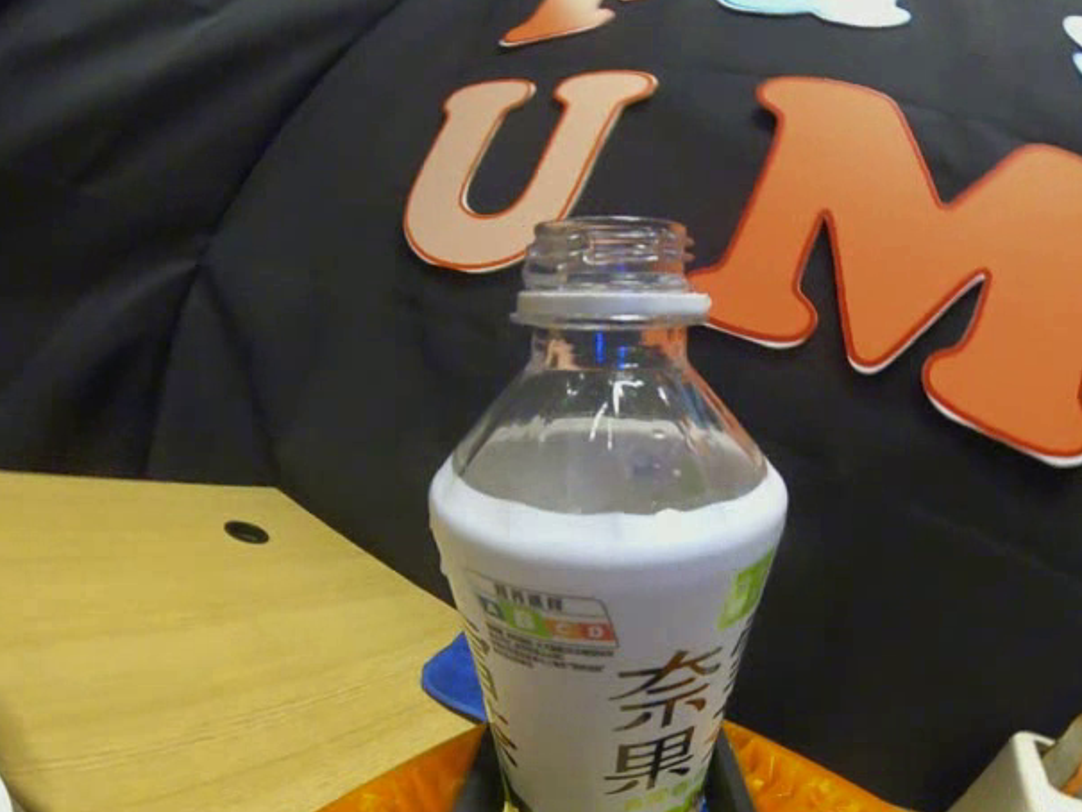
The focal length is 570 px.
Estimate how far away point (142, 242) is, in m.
0.61
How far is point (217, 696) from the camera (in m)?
0.29
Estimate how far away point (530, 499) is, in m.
0.08
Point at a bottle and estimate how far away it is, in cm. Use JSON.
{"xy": [607, 490], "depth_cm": 7.5}
